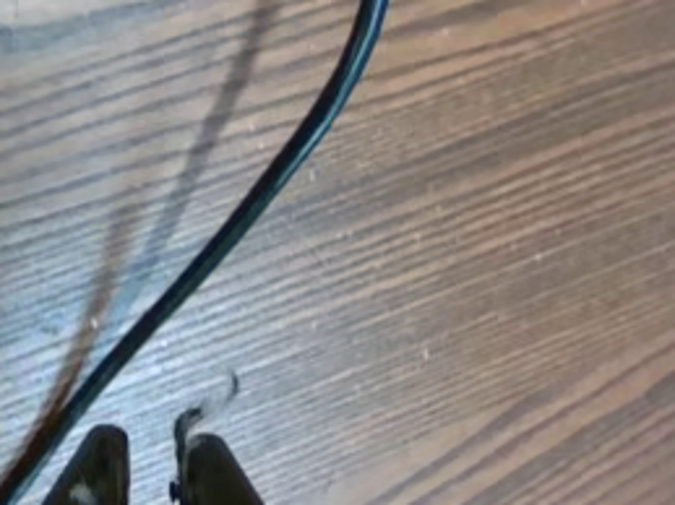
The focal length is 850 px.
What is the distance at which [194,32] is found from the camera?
18.5 centimetres

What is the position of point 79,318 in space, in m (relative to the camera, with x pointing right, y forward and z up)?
(-0.062, 0.200, -0.016)

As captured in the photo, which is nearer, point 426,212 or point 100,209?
point 100,209

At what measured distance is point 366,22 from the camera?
0.184 meters

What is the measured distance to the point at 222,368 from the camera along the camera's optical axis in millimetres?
224

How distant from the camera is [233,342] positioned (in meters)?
0.222

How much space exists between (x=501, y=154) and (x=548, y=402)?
3.46 inches

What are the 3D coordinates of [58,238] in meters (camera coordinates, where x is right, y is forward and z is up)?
(-0.064, 0.189, 0.003)

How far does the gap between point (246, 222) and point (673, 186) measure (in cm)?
14.3

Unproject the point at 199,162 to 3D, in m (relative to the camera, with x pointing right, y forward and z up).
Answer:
(-0.033, 0.198, 0.021)

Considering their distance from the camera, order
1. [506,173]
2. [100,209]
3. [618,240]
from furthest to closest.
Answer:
[618,240]
[506,173]
[100,209]

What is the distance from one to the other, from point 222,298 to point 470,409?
93mm

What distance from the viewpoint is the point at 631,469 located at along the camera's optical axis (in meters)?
0.315

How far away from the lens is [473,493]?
285mm

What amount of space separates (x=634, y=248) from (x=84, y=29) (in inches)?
7.03

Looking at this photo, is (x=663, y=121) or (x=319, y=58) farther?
(x=663, y=121)

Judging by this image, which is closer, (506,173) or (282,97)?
(282,97)

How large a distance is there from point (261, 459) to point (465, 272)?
0.077m

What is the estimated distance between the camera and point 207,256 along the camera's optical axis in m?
0.177

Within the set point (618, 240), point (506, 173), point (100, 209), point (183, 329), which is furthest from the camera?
point (618, 240)

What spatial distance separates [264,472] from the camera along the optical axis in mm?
244

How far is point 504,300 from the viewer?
0.849ft
